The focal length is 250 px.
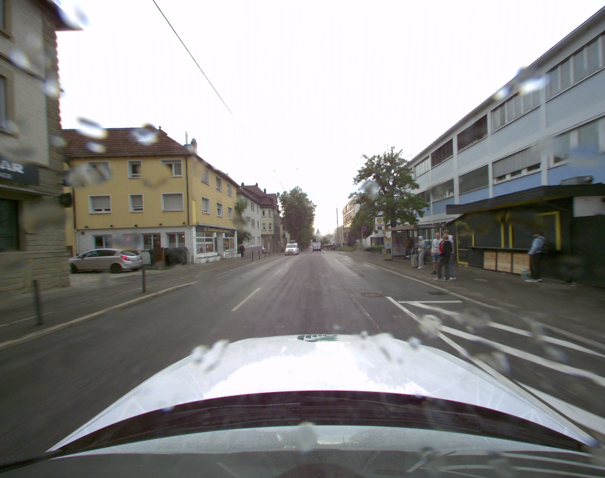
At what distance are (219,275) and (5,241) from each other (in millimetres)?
8044

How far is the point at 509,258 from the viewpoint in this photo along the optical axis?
9.38m

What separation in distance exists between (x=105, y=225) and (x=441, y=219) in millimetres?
29161

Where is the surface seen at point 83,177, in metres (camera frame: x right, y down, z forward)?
(-8.65, -2.40, 10.19)

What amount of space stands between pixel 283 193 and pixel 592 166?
5767 cm

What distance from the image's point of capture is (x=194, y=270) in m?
16.4

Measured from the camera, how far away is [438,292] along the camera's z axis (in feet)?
24.1

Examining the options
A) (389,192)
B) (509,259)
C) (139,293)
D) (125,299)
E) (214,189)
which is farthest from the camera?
(214,189)

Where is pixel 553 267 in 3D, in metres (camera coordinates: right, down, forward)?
(8.33, 0.93, 7.73)

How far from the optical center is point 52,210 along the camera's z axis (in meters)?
9.93

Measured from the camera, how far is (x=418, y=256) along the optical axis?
13107 millimetres

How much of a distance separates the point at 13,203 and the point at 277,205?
66.5 metres

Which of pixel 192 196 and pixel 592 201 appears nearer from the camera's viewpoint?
pixel 592 201

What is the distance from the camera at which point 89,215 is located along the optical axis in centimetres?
2118

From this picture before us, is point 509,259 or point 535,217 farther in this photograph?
point 509,259

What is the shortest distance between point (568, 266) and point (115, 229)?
27.6 meters

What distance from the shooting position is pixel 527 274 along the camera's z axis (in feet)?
26.6

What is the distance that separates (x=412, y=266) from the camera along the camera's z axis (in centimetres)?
1330

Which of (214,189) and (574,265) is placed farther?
(214,189)

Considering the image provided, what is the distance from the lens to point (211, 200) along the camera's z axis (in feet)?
81.2

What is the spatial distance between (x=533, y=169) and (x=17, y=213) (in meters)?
23.0

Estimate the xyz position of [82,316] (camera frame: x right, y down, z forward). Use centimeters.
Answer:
(-499, 173, 580)

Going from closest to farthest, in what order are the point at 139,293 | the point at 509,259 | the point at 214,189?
the point at 139,293, the point at 509,259, the point at 214,189
